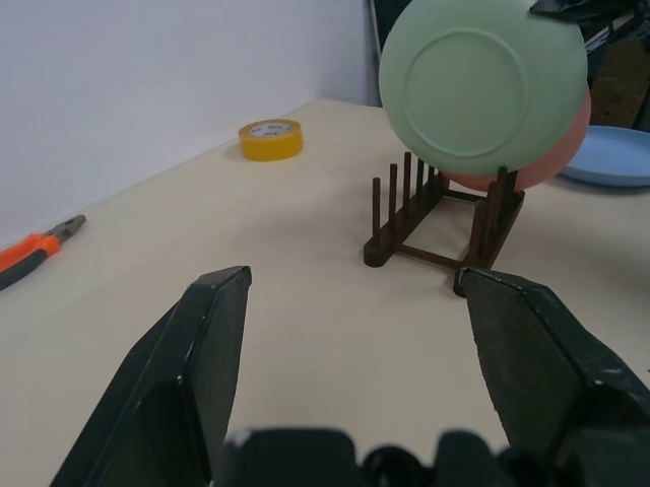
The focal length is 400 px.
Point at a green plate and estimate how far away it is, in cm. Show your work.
Position in the image: (483, 78)
Edges: (380, 87), (584, 87)
Apparent span = 584 - 380 = 204 px
Physical span ≈ 16.3 cm
Depth = focal length * physical span / apparent span = 400 * 16.3 / 204 = 32.0 cm
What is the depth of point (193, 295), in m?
0.075
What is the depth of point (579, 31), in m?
0.292
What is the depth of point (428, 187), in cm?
48.0
